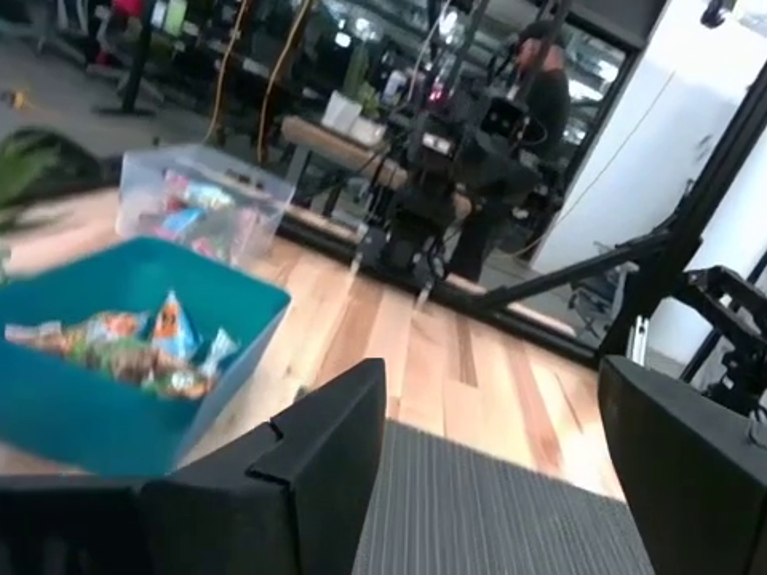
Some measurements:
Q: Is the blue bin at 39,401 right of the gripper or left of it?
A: Left
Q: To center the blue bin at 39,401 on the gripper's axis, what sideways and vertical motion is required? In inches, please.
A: 8.5 in to the left, 3.3 in down
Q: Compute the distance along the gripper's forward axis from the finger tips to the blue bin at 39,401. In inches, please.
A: 4.9 in
